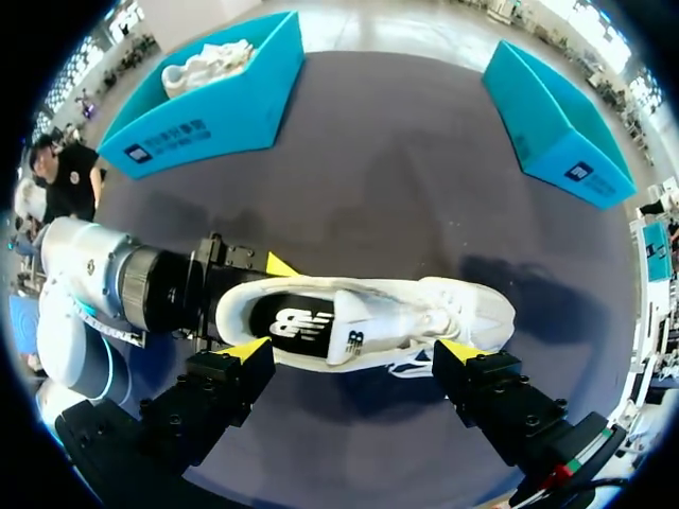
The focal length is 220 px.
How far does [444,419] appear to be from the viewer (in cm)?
21.8

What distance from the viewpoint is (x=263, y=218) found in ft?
0.861

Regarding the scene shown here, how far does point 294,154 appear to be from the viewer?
0.281m

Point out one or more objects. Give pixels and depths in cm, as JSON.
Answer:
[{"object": "white tongue", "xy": [355, 327], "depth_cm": 13.5}, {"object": "insole", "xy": [286, 320], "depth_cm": 20.4}]

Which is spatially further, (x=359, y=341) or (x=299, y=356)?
(x=299, y=356)

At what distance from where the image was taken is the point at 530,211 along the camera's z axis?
0.891ft

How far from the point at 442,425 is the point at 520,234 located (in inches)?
11.42

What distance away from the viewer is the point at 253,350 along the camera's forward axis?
94 millimetres

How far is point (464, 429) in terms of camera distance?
0.699 feet

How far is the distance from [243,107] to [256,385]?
0.283m

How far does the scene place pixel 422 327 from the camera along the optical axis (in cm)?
16.0

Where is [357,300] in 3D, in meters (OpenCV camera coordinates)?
(0.002, 0.026, 0.141)

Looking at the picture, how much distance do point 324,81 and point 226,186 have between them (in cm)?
26.6

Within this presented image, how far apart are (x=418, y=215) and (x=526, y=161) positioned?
243mm

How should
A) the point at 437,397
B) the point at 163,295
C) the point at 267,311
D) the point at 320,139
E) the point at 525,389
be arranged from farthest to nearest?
the point at 320,139, the point at 437,397, the point at 267,311, the point at 163,295, the point at 525,389

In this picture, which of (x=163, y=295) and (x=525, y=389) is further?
(x=163, y=295)

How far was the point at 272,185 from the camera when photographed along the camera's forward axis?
0.891 ft

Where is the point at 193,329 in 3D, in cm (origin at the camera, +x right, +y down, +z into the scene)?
(-15.5, 6.6, 16.7)
